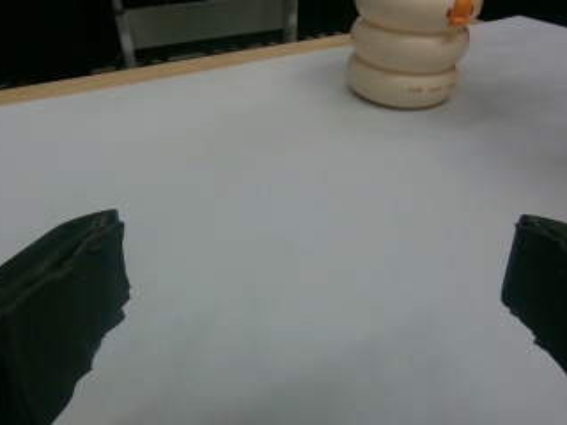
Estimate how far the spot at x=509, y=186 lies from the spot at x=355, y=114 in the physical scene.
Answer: 13.8 cm
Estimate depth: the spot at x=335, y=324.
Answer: 17.8 cm
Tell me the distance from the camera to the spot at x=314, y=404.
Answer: 15.1 cm
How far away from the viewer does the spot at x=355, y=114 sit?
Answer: 34.0 cm
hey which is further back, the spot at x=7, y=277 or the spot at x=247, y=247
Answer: the spot at x=247, y=247
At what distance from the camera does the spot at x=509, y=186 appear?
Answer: 26.3 cm
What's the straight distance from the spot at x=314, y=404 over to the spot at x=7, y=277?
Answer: 12.5 cm
